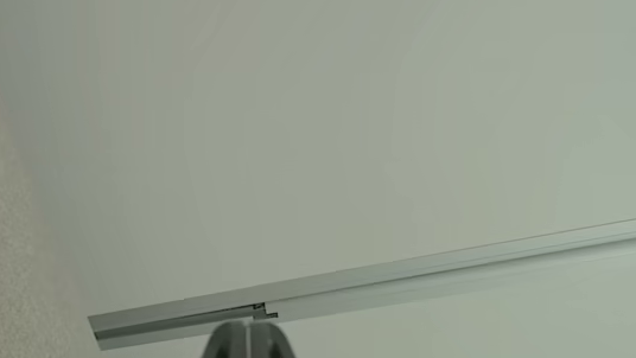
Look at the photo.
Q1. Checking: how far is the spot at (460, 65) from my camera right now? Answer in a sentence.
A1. The spot at (460, 65) appears at a camera distance of 713mm.

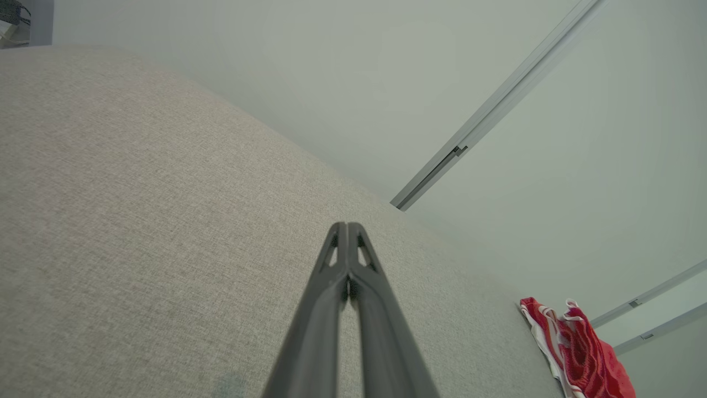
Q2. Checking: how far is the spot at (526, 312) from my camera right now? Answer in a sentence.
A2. The spot at (526, 312) appears at a camera distance of 494mm.

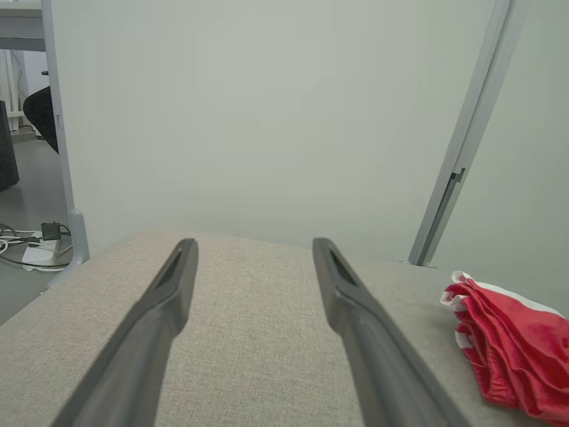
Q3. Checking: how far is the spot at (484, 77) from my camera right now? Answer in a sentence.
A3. The spot at (484, 77) appears at a camera distance of 675mm.

